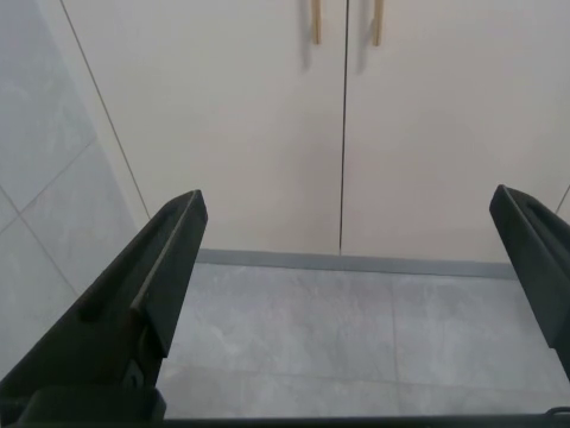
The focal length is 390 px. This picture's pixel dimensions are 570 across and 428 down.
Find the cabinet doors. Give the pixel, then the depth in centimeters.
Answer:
(419, 131), 62.8 centimeters

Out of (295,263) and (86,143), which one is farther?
(295,263)

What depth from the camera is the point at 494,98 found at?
0.567 meters

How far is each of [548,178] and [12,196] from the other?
84.7cm

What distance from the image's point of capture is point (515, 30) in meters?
0.499

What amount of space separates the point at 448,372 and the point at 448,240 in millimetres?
271

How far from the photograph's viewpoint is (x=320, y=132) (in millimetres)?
660

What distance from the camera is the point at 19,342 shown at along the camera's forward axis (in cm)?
58.9

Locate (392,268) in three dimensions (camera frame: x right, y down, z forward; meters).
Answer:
(0.269, 0.135, 0.945)

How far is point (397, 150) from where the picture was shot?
660 mm

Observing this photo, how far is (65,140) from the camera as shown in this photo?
65.7 centimetres

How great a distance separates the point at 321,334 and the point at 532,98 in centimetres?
61.4

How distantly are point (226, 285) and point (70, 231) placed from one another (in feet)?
1.301

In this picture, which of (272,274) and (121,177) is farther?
(272,274)

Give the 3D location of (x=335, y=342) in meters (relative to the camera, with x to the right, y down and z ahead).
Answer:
(0.112, 0.282, 0.838)

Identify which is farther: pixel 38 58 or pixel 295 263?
pixel 295 263

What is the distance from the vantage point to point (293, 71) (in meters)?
0.594

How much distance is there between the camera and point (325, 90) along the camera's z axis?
60.6 centimetres
